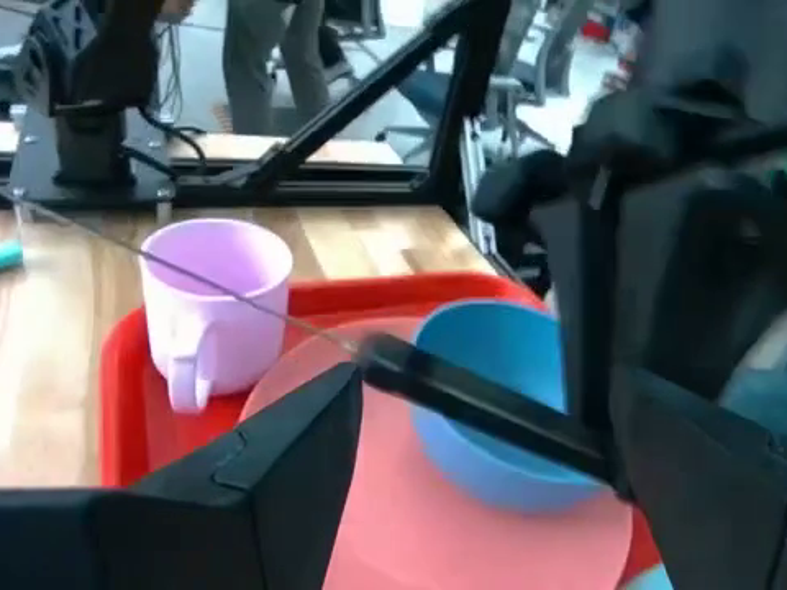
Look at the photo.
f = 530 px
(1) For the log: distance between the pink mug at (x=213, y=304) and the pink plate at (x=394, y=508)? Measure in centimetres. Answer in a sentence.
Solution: Measured point to point, the pink mug at (x=213, y=304) and the pink plate at (x=394, y=508) are 15.6 cm apart.
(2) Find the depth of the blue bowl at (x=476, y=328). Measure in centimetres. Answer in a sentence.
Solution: The z-distance from the camera to the blue bowl at (x=476, y=328) is 37.1 cm.
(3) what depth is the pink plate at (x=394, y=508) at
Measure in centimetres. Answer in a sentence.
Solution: The camera sees the pink plate at (x=394, y=508) at a depth of 30.9 cm.
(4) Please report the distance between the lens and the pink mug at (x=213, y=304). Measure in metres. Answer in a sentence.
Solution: In camera coordinates, the pink mug at (x=213, y=304) has a depth of 0.293 m.
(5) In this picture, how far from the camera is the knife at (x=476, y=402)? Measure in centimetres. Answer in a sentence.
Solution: Looking through the camera, the knife at (x=476, y=402) is about 12.5 cm away.
